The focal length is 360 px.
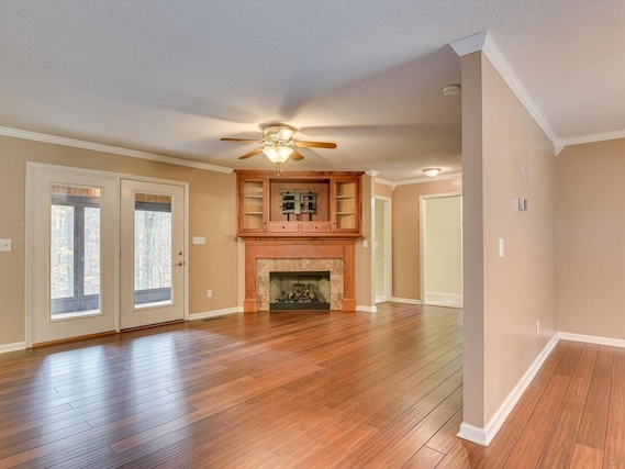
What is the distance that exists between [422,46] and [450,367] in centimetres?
275

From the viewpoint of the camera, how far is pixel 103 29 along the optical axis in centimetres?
207

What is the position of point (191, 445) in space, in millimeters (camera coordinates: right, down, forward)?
(-712, 1244, 2119)

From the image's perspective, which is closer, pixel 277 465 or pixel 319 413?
pixel 277 465

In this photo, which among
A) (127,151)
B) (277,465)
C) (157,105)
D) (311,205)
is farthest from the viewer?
(311,205)

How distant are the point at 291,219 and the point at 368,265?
1.56m

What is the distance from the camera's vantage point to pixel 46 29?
81.5 inches

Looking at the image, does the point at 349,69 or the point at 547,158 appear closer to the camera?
the point at 349,69

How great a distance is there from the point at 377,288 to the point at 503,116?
16.9 ft

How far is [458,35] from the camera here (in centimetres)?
209

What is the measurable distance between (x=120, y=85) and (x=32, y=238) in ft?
7.82

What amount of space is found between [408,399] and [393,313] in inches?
129

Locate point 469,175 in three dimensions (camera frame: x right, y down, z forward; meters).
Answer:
(0.95, -0.36, 2.15)

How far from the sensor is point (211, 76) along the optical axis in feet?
8.65

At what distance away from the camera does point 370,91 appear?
2.88 m

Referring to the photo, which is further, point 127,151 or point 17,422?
point 127,151

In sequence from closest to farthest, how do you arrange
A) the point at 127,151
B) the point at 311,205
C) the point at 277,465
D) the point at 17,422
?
the point at 277,465, the point at 17,422, the point at 127,151, the point at 311,205

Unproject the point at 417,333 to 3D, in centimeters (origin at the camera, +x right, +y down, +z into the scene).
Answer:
(137, 128, 463)

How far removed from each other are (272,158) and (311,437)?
268cm

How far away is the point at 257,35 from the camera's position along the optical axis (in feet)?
6.94

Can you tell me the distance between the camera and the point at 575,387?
292 centimetres

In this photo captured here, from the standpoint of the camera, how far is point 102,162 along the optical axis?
456 centimetres

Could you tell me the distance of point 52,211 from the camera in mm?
4188
